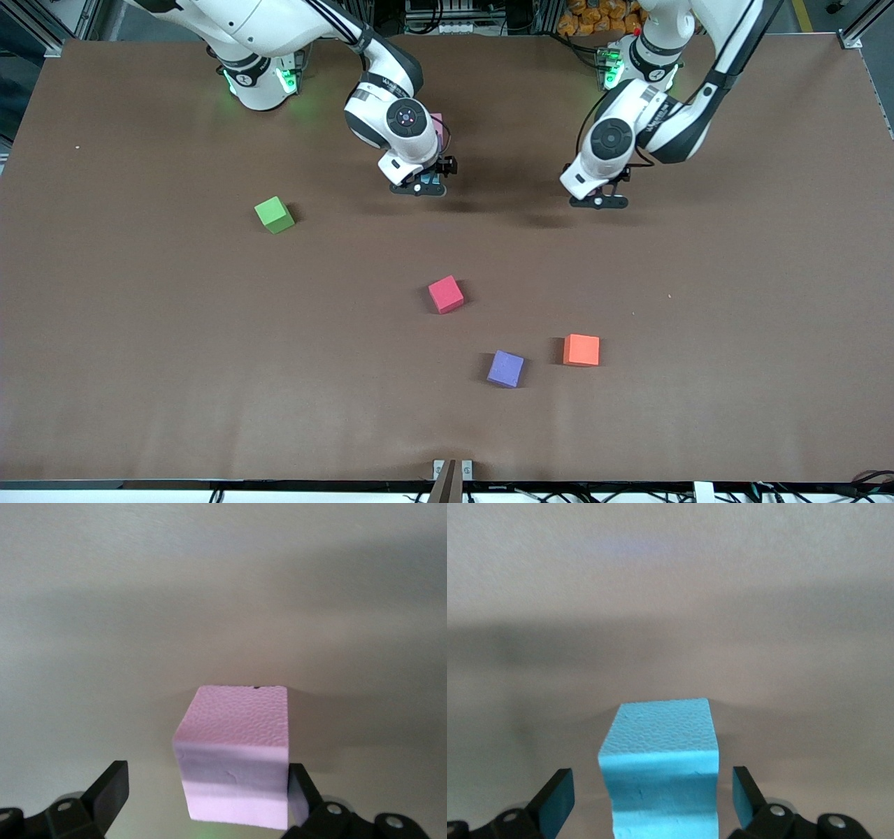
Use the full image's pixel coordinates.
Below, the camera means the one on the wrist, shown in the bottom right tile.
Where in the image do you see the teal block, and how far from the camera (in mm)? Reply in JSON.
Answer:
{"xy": [660, 772], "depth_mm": 125}

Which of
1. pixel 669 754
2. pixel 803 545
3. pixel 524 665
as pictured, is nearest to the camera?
pixel 669 754

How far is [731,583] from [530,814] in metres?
0.15

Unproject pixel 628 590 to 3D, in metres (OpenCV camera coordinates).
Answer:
(-0.025, -0.048, 0.159)

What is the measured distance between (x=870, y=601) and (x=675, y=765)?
14.7cm

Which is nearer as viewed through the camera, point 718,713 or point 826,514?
point 826,514

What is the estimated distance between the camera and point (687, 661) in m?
0.17

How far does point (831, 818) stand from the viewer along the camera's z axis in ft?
0.32

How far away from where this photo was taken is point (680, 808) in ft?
0.43

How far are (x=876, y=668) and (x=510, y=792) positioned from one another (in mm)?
280

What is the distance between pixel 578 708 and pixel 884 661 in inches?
7.97

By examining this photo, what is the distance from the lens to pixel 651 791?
0.13 m

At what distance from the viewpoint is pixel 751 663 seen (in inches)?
6.77

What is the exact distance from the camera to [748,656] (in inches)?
6.71

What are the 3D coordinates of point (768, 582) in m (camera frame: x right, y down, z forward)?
(0.055, -0.052, 0.155)

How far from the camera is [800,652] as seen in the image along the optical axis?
169 millimetres

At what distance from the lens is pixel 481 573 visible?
157mm

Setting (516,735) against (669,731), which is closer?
(669,731)
